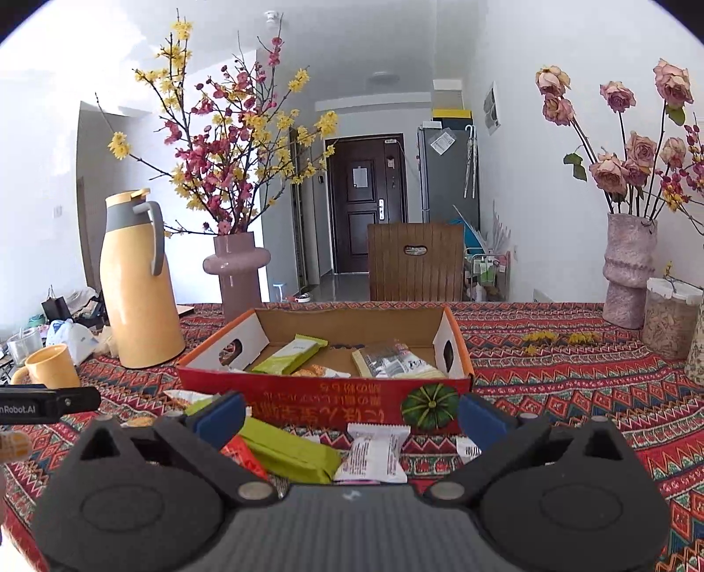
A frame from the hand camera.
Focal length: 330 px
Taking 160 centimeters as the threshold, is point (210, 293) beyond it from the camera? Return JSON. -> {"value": true}
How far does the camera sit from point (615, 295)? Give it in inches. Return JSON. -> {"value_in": 20.9}
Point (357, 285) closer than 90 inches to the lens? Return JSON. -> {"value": false}
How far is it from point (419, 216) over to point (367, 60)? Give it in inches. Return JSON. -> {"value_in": 94.4}
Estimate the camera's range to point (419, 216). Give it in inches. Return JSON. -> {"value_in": 180.4}
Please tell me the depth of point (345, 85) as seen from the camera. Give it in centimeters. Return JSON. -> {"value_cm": 346.5}
